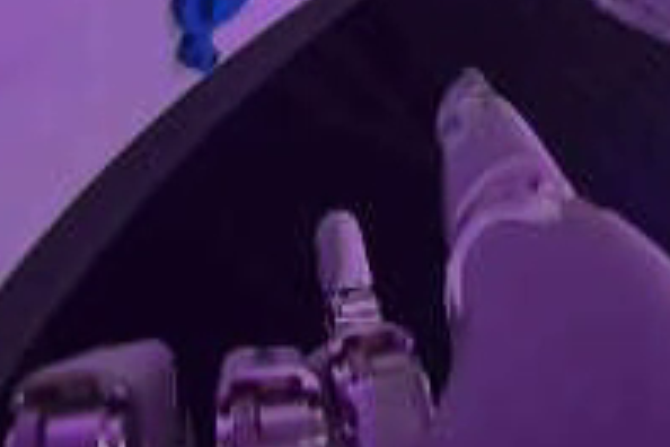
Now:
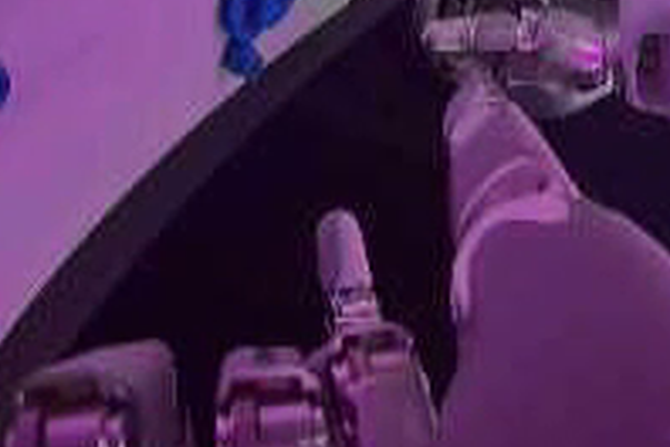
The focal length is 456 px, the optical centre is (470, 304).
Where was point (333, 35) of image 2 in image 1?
[295, 28]
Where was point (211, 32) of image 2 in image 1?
[165, 27]
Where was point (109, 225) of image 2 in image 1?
[67, 223]
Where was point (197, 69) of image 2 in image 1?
[152, 65]
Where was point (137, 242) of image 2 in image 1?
[96, 239]
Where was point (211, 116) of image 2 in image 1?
[168, 113]
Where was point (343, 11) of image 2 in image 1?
[305, 4]
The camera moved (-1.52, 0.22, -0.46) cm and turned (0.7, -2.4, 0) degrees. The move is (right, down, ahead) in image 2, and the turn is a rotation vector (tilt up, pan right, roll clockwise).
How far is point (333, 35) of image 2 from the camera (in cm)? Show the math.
In image 1: (295, 28)
Lens distortion: too large to triangulate
Estimated depth ≈ 40.6 cm
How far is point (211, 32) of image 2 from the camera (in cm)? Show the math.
In image 1: (165, 27)
Lens distortion: too large to triangulate
Estimated depth ≈ 21.6 cm
